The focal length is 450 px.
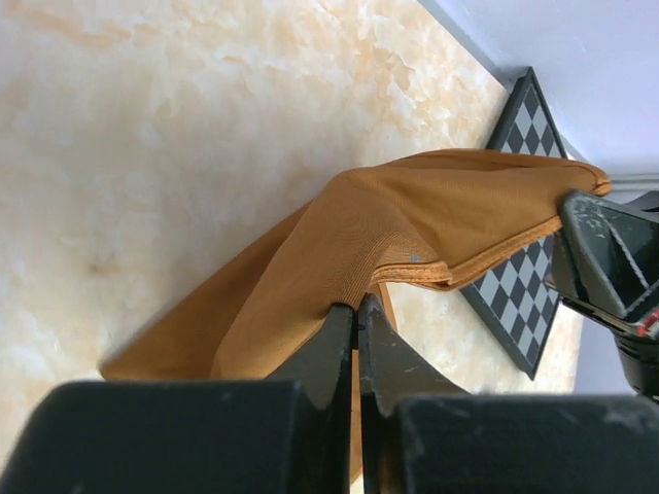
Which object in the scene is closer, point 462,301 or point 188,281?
point 188,281

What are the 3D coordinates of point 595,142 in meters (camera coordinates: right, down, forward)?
(0.443, -0.174, 0.708)

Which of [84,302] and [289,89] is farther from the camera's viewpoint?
[289,89]

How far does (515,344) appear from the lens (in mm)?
591

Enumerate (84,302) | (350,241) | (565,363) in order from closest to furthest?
(350,241) → (84,302) → (565,363)

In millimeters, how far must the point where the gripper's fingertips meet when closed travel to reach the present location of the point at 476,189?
106

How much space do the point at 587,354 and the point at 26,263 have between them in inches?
36.23

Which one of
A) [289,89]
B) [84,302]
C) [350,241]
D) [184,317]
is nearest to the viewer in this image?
[350,241]

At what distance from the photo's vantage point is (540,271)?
2.051 feet

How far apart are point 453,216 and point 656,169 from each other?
754 mm

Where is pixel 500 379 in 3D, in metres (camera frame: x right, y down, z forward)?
(0.244, 0.188, 0.615)

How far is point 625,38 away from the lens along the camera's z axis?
44.9 centimetres

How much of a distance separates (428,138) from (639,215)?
25.1 cm

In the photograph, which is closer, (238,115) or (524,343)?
(238,115)

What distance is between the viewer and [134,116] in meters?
0.273

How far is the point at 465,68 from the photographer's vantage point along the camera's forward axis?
1.648 ft

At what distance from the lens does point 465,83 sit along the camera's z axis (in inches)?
19.87

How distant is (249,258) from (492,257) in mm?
178

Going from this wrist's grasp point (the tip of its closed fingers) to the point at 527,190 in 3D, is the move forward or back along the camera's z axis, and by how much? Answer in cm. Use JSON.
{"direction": "forward", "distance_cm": 8.2}

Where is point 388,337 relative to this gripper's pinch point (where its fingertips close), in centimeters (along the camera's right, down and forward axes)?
(0.4, 0.1, -4.7)

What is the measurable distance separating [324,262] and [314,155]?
0.228 metres

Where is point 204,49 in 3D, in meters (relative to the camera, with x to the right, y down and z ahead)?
(-0.082, -0.131, 0.299)

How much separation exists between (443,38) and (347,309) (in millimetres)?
436

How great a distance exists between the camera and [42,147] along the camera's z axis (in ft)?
0.802

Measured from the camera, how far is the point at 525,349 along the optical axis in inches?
24.12

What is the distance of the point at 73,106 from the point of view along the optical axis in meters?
0.253

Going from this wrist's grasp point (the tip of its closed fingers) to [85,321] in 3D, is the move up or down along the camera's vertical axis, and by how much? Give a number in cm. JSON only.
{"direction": "down", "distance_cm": 2.4}
